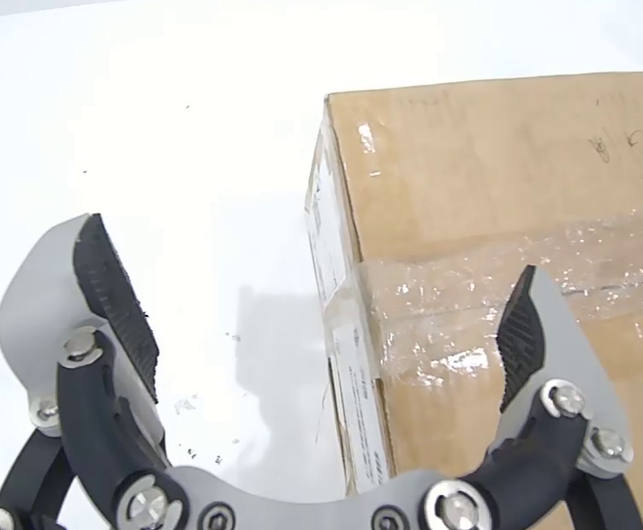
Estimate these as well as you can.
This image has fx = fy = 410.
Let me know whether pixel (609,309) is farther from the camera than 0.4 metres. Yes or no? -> no
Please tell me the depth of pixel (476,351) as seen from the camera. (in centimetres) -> 19.0 centimetres
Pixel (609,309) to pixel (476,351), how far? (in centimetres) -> 7.5 centimetres
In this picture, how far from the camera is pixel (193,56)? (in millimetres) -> 384 millimetres
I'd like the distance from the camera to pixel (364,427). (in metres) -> 0.225 metres
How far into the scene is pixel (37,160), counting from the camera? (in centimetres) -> 34.5 centimetres
